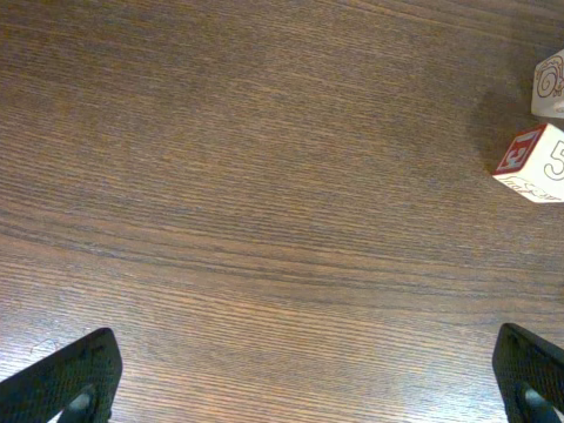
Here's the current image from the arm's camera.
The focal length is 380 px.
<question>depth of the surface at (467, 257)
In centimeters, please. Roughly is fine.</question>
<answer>Around 21 centimeters.</answer>
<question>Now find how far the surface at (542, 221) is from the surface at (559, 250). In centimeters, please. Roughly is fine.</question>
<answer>Around 2 centimeters.</answer>
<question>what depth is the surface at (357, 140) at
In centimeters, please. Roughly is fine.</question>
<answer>Around 22 centimeters.</answer>
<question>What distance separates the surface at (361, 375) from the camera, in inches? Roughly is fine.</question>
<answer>Around 8 inches.</answer>
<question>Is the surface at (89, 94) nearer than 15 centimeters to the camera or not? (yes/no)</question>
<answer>No.</answer>
